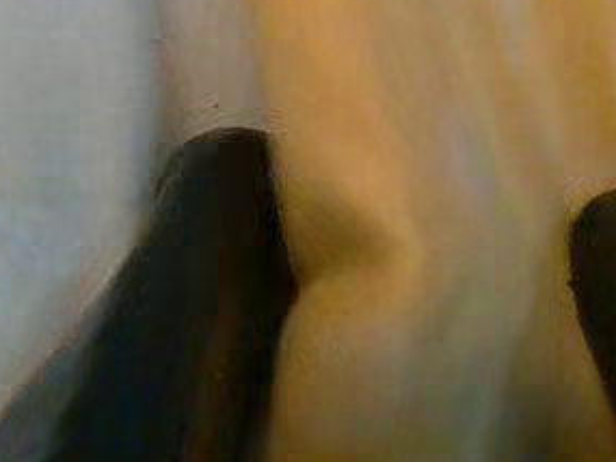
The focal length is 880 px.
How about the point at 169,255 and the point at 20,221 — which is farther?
the point at 20,221

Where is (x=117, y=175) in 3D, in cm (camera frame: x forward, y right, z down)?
(9.4, -2.0, -0.6)

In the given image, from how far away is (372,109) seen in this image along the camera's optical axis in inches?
3.22

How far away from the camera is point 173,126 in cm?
9.5

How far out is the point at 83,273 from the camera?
92mm

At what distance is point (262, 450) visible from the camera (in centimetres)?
7.9

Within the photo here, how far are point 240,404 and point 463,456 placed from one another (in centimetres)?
2.1

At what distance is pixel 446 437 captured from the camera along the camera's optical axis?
0.079 meters

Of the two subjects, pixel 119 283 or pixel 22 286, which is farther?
pixel 22 286

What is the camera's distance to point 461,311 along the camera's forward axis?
0.268ft

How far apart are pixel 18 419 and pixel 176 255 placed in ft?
0.053

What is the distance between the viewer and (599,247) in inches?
3.38

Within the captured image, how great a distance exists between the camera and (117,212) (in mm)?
93

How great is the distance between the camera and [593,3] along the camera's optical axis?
9.4 cm

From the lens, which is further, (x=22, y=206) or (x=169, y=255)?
(x=22, y=206)

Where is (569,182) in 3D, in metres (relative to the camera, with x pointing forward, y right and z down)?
(0.092, 0.028, -0.005)

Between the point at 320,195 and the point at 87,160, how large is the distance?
0.093ft

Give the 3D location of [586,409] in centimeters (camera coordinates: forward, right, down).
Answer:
(8.7, 2.7, 1.7)

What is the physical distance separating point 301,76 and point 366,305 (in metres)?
0.022

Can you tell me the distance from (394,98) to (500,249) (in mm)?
18

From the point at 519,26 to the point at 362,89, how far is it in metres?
0.021
